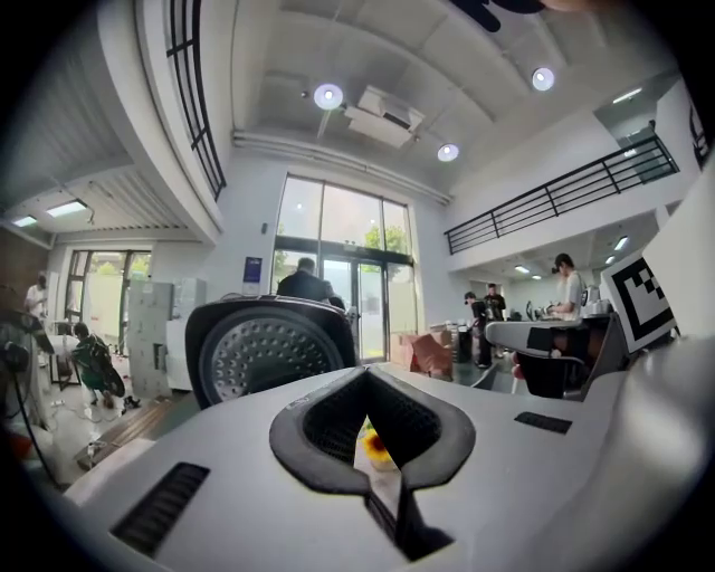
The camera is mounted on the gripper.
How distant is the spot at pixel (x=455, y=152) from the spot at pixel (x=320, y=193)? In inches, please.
139.0 in
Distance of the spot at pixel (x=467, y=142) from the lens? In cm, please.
357.5 cm
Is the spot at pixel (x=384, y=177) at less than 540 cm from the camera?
Yep
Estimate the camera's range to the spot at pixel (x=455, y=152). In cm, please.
326.5 cm
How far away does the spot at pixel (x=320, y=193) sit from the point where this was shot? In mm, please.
3738 mm
